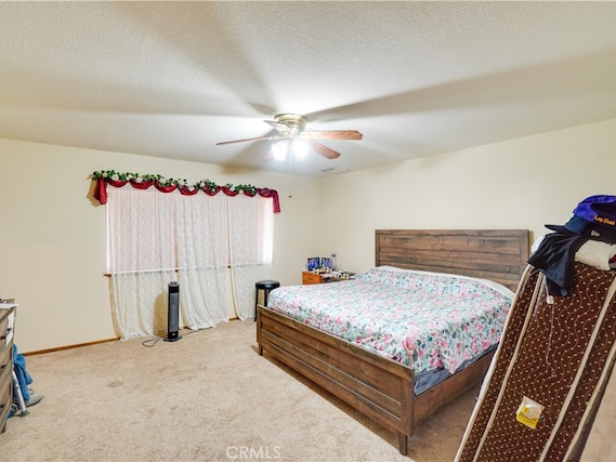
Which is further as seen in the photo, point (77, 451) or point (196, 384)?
point (196, 384)

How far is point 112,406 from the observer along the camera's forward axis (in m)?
2.49

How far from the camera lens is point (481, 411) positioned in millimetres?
1393

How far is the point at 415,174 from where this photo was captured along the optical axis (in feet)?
14.5

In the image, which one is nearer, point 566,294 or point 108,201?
point 566,294

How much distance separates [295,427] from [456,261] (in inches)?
109

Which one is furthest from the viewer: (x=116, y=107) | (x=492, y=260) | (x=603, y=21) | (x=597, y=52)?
(x=492, y=260)

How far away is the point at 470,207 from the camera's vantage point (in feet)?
12.7

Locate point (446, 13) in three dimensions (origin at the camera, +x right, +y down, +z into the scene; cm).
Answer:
(64, -101, 145)

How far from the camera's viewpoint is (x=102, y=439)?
6.89ft

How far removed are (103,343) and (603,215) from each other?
188 inches

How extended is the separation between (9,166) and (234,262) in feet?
9.57

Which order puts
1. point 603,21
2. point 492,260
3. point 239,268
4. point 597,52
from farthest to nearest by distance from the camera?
point 239,268 > point 492,260 > point 597,52 > point 603,21

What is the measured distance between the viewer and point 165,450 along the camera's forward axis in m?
2.02

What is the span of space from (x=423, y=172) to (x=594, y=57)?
248cm

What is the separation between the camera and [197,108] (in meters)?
2.52

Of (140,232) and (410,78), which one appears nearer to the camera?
(410,78)

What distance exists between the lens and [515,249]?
343 centimetres

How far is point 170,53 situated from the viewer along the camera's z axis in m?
1.73

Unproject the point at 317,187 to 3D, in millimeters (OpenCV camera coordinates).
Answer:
(179, -832, 5918)

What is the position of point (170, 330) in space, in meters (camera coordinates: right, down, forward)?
(-1.80, 1.30, 3.98)

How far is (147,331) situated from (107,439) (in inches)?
85.6

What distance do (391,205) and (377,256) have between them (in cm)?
83
